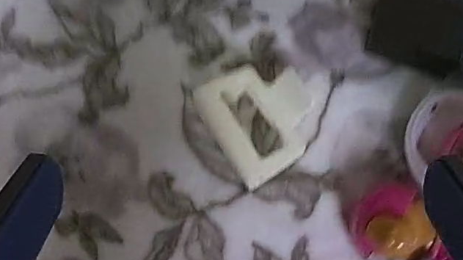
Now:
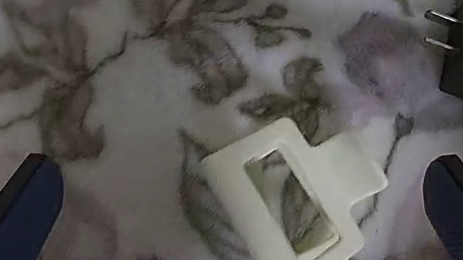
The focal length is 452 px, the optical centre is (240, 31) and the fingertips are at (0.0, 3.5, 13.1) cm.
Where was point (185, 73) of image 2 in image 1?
[183, 46]
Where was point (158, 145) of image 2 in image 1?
[166, 94]
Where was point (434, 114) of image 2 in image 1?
[360, 69]
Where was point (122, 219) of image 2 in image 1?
[142, 145]
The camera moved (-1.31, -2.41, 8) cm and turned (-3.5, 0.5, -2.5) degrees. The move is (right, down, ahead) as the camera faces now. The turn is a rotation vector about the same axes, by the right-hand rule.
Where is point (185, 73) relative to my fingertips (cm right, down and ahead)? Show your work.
In image 1: (183, 46)
Lens distortion: small
Without the rotation = (183, 46) rotated by (3.5, -0.5, 2.5) degrees = (179, 16)
Disparity in y = 16 − 73 = -57 px
Pixels from centre = 16 − 31 = -15 px
Depth = (focal length × move down − pixels from centre × move ahead) ÷ disparity = (452 × (-2.41) − (-15) × 8) ÷ (-57) = (-1089.32 − (-120)) ÷ (-57) = -969.32 ÷ (-57) = 17.0 cm
Right of the camera = (x − centre x) × depth ÷ focal length = (185 − 240) × 17.0 ÷ 452 = -2.1 cm
Down from the camera = (y − centre y) × depth ÷ focal length = (73 − 31) × 17.0 ÷ 452 = 1.6 cm
From the fingertips = (right, down, depth) − fingertips = (-2.1, 1.6, 17.0) − (0.0, 3.5, 13.1) = (-2.1, -1.9, 3.9) cm
Between the fingers? no
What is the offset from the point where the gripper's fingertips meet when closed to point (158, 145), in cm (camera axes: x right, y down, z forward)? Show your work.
In image 1: (166, 94)
Lens distortion: small
Without the rotation = (166, 94) rotated by (3.5, -0.5, 2.5) degrees = (160, 63)
Disparity in y = 63 − 145 = -82 px
Pixels from centre = 63 − 31 = 32 px
Depth = (focal length × move down − pixels from centre × move ahead) ÷ disparity = (452 × (-2.41) − 32 × 8) ÷ (-82) = (-1089.32 − 256) ÷ (-82) = -1345.32 ÷ (-82) = 16.4 cm
Right of the camera ≈ -3.1 cm
Down from the camera ≈ 4.3 cm
From the fingertips = (right, down, depth) − fingertips = (-3.1, 4.3, 16.4) − (0.0, 3.5, 13.1) = (-3.1, 0.8, 3.3) cm
Between the fingers? no
